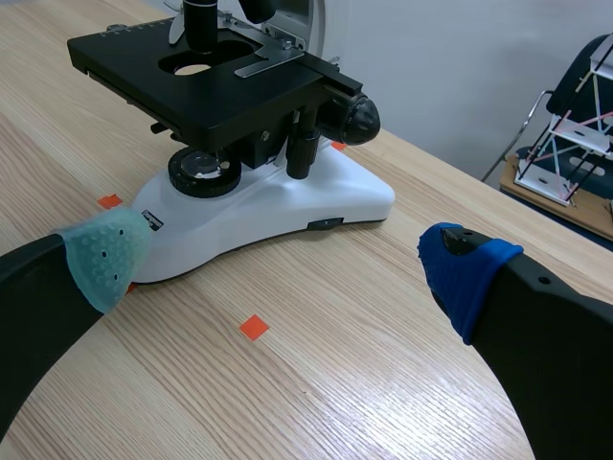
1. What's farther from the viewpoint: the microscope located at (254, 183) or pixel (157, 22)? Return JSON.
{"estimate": "microscope located at (254, 183)"}
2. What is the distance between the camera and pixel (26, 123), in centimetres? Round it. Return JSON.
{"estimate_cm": 46}
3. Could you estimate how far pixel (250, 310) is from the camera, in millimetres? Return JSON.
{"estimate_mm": 343}
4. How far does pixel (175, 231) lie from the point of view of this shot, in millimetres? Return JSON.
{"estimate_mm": 317}
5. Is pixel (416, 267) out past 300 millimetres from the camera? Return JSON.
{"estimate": true}
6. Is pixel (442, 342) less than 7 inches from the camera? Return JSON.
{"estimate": false}
